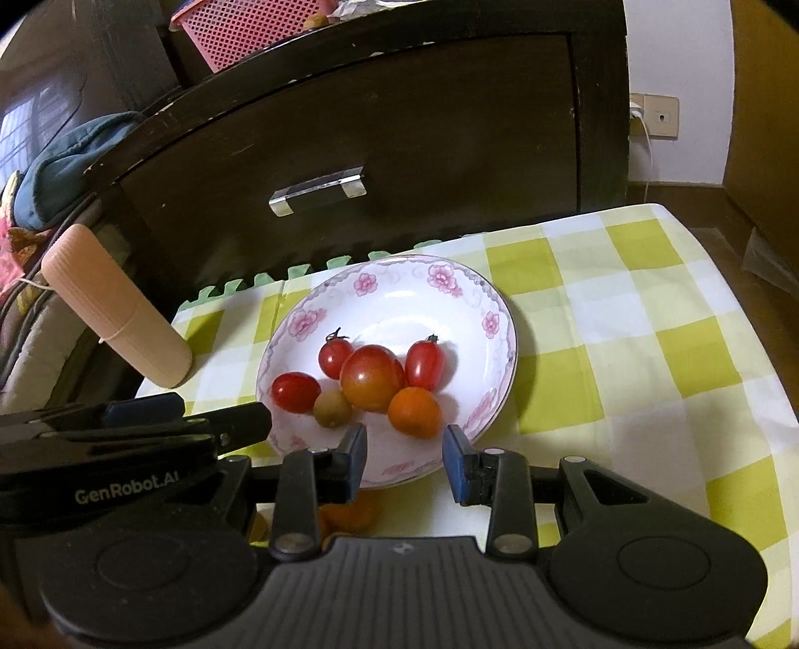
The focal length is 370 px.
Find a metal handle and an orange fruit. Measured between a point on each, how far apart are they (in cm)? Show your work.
Metal handle: pixel (325, 190), depth: about 28.7 cm
Orange fruit: pixel (414, 411), depth: about 20.7 cm
Difference in the image plane: about 18.1 cm
Depth difference = 28.7 - 20.7 = 8.0 cm
Straight-line distance = sqrt(difference in the image plane^2 + depth difference^2) = sqrt(18.1^2 + 8.0^2) = 19.8 cm
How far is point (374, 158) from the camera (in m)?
0.278
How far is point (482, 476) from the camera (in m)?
0.096
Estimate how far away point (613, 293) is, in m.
0.244
